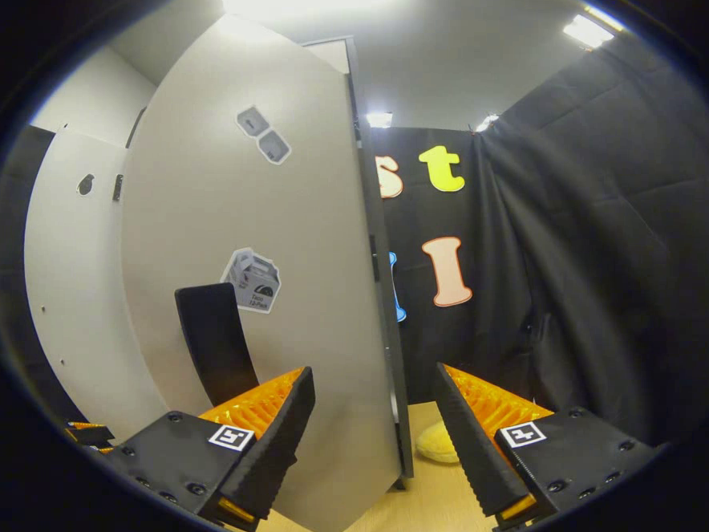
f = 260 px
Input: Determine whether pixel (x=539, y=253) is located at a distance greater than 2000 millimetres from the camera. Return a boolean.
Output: false
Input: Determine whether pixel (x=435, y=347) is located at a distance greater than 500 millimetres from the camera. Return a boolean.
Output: true
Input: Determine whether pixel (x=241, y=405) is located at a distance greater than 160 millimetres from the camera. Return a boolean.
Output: false
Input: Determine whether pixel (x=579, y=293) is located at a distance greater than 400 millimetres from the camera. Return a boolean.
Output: true
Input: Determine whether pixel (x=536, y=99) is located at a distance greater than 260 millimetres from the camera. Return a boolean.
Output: true
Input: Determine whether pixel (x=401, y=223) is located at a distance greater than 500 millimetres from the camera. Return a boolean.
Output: true
